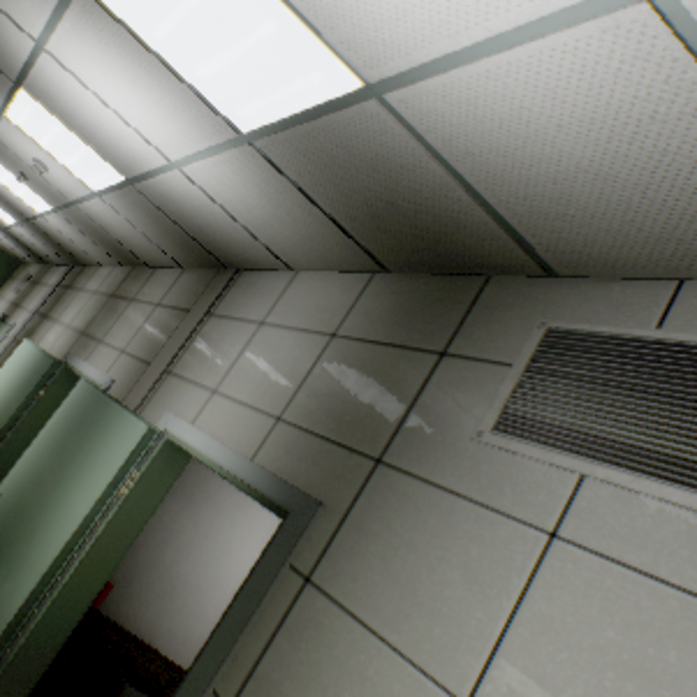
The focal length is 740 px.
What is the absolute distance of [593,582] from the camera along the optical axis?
213cm

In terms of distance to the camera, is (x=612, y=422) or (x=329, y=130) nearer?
(x=612, y=422)

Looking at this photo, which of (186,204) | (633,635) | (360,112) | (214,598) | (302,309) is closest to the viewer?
(633,635)

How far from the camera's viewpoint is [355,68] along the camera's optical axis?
91.0 inches

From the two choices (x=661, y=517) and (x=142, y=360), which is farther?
(x=142, y=360)

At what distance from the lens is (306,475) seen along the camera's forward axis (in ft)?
10.5

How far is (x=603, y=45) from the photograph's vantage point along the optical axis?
1751mm

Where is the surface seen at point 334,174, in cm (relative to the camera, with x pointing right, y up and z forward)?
(-7, 73, 307)

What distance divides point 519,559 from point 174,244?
13.3 feet

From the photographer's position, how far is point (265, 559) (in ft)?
9.90

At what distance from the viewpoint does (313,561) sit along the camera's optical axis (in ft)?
9.44

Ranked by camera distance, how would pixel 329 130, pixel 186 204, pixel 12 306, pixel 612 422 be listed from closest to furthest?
pixel 612 422
pixel 329 130
pixel 186 204
pixel 12 306

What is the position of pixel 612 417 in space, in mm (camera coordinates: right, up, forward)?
(715, -167, 2362)

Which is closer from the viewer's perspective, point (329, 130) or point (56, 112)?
point (329, 130)

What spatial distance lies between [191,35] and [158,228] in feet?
9.86

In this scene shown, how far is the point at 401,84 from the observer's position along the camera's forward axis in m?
2.29

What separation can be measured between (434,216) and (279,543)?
4.54ft

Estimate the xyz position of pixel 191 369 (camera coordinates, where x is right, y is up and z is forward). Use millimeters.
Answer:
(-1028, -122, 4766)

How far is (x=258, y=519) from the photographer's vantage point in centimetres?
560

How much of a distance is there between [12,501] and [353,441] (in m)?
3.01

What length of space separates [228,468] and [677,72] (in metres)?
2.58

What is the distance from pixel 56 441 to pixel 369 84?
3770mm

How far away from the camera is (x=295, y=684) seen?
8.51 feet
